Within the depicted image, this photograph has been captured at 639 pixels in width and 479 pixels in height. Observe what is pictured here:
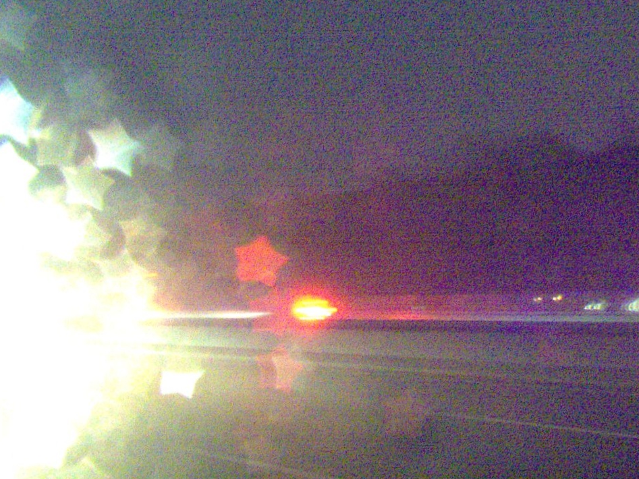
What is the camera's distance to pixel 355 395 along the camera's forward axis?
1140 centimetres

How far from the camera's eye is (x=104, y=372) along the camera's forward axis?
16.3m

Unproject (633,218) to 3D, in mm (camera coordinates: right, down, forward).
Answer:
(19277, -1215, 41743)

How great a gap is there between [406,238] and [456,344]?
1510 inches

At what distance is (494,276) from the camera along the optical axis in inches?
1774

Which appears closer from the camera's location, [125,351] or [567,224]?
[125,351]

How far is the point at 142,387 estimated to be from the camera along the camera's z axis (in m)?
13.0

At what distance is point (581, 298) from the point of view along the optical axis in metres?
36.8

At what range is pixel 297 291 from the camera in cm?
5683

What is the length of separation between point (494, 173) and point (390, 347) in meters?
39.4

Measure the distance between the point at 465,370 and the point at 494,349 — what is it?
2.59ft

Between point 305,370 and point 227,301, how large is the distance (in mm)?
44685

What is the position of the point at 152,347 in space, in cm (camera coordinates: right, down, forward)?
(-571, 360, 2274)

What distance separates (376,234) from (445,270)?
745 cm

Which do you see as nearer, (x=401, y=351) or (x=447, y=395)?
(x=447, y=395)

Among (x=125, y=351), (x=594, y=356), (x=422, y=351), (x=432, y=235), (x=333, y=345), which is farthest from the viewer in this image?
(x=432, y=235)

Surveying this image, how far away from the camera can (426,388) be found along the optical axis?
39.8 ft

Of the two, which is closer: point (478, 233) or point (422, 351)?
point (422, 351)

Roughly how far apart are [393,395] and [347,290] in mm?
40905

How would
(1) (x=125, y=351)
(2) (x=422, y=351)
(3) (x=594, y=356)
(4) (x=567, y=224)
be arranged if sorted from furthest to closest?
(4) (x=567, y=224) → (1) (x=125, y=351) → (2) (x=422, y=351) → (3) (x=594, y=356)

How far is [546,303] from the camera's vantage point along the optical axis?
38072mm

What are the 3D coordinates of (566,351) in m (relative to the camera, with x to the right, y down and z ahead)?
(4.93, 2.17, 13.33)

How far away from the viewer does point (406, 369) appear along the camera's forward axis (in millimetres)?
15596
